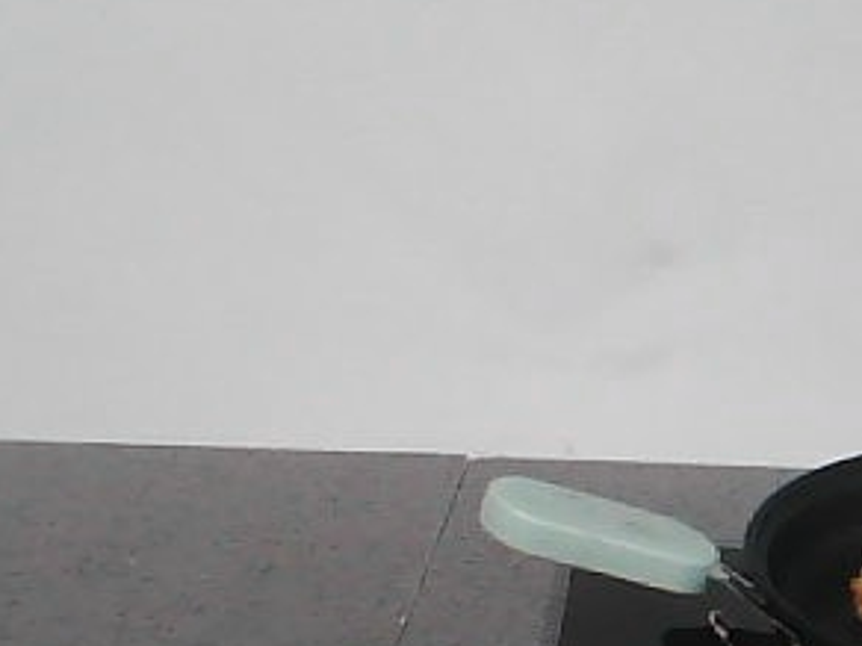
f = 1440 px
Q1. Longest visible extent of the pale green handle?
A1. 64 mm.

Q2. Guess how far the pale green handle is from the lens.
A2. 372 mm.

